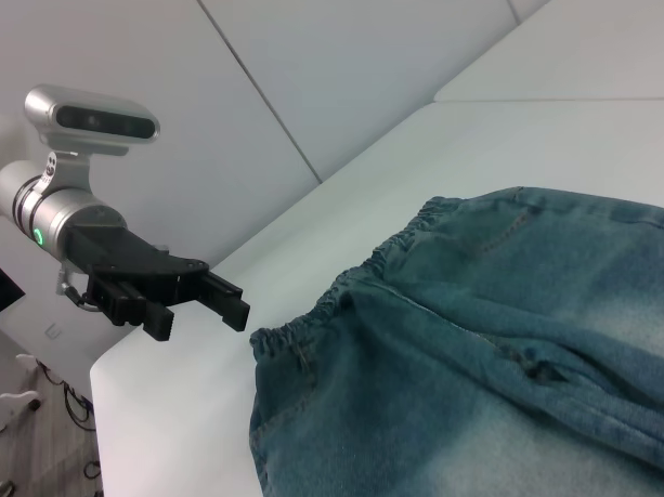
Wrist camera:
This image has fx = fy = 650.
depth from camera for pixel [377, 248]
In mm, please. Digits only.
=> 577
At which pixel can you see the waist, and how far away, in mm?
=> [348, 291], 527 mm
